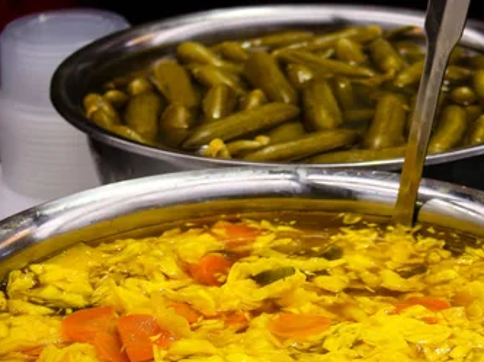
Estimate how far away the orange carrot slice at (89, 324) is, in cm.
130.7
